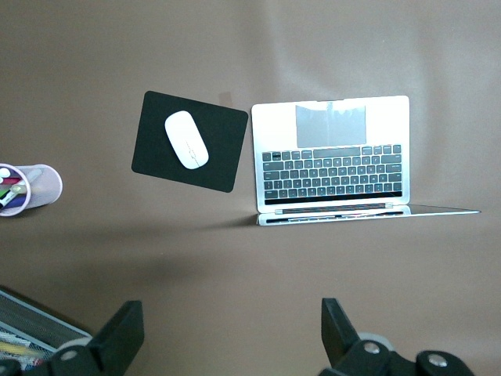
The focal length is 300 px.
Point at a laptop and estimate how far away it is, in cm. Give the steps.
Position in the image: (331, 158)
Endpoints: (361, 97), (368, 218)
Apparent span = √((368 − 361)² + (218 − 97)²) = 121 px
Actual span ≈ 23.4 cm
Distance = focal length × actual span ÷ apparent span = 300 × 23.4 ÷ 121 = 58.0 cm
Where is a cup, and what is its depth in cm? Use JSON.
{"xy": [34, 186], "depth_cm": 53.6}
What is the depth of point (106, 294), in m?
0.629
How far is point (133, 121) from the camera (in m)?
0.592
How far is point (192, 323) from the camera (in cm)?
63.5
